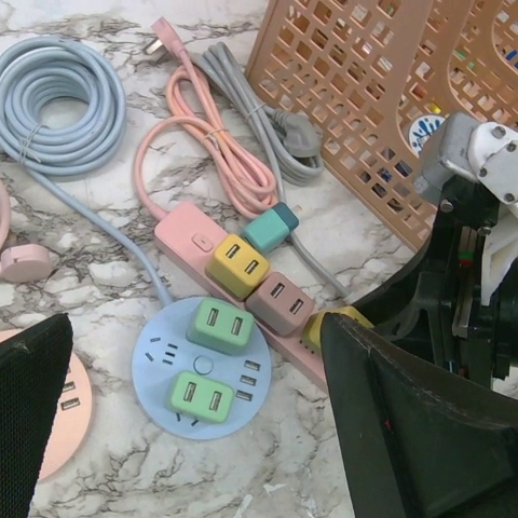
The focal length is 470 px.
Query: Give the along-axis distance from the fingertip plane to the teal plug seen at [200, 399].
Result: Something like 0.046 metres.
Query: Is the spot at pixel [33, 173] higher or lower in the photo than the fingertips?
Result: In the photo, the spot at pixel [33, 173] appears higher than the fingertips.
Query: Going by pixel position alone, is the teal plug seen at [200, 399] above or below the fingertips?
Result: In the picture, the teal plug seen at [200, 399] is below the fingertips.
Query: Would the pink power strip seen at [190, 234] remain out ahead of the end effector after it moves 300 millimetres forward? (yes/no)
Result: No
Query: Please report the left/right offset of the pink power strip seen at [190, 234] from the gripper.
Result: 0.015 metres left or so.
